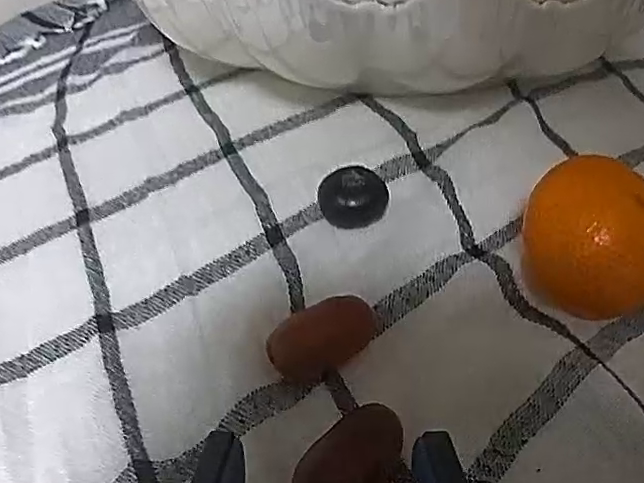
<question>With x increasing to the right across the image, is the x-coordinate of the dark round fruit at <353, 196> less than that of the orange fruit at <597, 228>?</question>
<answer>Yes.</answer>
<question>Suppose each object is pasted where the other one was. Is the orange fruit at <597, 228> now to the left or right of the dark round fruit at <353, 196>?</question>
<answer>Left.</answer>
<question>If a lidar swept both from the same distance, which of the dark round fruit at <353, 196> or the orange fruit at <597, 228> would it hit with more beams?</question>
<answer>The orange fruit.</answer>
